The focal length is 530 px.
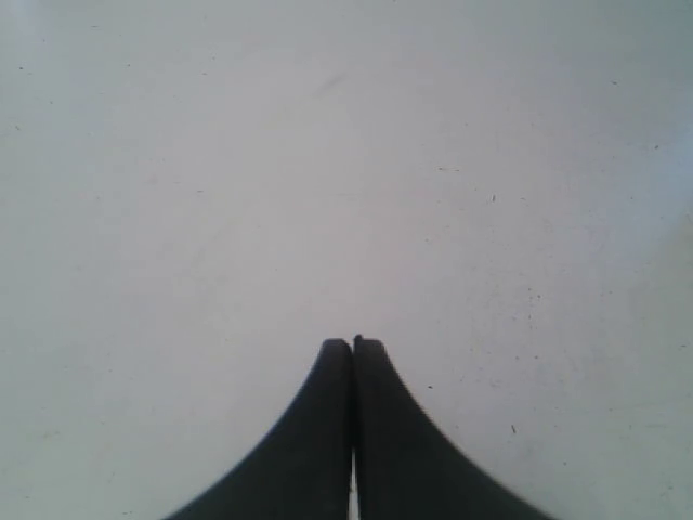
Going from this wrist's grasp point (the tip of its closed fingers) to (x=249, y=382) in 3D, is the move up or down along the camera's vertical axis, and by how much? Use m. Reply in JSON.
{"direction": "down", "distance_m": 0.032}

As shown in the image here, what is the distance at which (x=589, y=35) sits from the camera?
0.555 meters

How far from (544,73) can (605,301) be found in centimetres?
26.2

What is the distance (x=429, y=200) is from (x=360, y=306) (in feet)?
0.323

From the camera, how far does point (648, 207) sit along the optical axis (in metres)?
0.362

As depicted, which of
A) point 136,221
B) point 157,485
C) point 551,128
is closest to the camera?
point 157,485

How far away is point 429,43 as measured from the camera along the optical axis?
49.1cm

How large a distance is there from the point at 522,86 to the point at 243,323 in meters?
0.334

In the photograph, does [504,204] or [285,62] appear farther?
[285,62]

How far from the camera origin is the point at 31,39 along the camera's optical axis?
398 millimetres

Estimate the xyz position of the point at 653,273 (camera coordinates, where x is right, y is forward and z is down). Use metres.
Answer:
(0.182, 0.318, 0.022)

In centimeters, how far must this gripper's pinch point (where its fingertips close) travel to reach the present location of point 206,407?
12.6

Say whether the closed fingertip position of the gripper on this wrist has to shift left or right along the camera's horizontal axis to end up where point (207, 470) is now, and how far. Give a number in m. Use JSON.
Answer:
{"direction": "left", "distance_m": 0.054}

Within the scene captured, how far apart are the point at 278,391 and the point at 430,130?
233 millimetres

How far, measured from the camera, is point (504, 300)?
286mm

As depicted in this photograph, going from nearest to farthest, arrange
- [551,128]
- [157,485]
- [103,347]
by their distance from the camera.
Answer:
1. [157,485]
2. [103,347]
3. [551,128]

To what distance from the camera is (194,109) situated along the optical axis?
1.204 ft

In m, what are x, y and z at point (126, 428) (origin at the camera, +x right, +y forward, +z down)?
(-0.087, 0.213, 0.076)

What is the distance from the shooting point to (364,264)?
0.289 metres

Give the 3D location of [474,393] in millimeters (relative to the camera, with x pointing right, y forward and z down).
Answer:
(59, 244, 72)

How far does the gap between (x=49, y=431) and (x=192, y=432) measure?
5.4 centimetres

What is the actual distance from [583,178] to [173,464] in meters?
0.314

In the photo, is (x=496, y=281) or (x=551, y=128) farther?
(x=551, y=128)

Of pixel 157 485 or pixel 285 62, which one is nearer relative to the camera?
pixel 157 485

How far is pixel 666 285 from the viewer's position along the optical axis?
12.31 inches

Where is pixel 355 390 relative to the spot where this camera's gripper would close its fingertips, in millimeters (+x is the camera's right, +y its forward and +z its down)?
(0, -27, -5)

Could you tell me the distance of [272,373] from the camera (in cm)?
23.8
